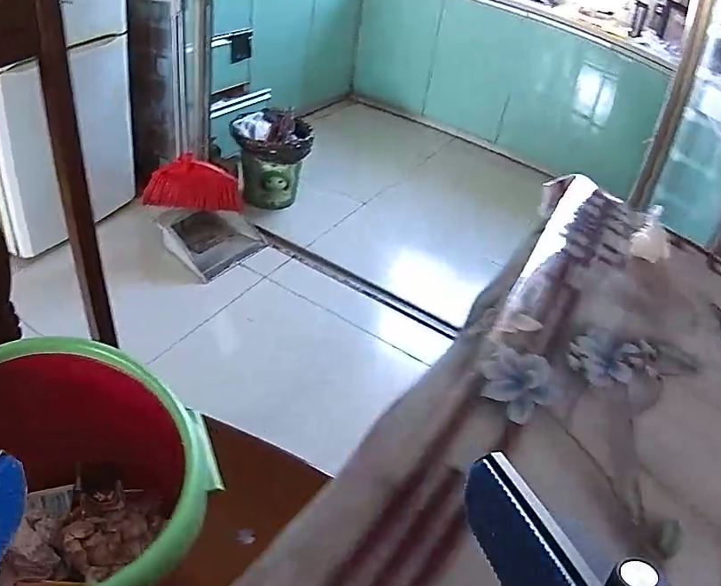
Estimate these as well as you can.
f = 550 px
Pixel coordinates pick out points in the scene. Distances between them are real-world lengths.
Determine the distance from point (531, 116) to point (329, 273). about 1.44 m
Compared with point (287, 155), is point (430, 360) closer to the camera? yep
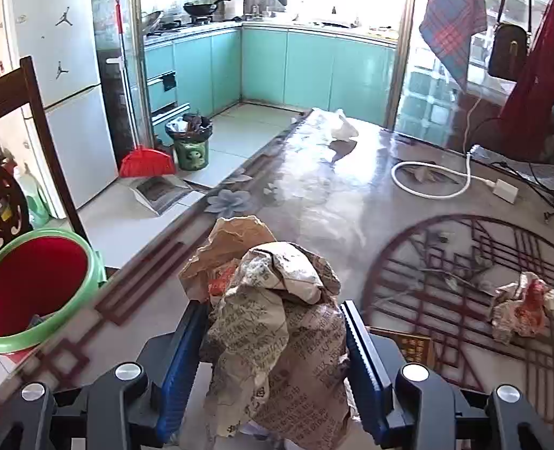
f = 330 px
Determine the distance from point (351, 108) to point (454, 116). about 1.62 m
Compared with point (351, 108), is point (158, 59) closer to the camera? yep
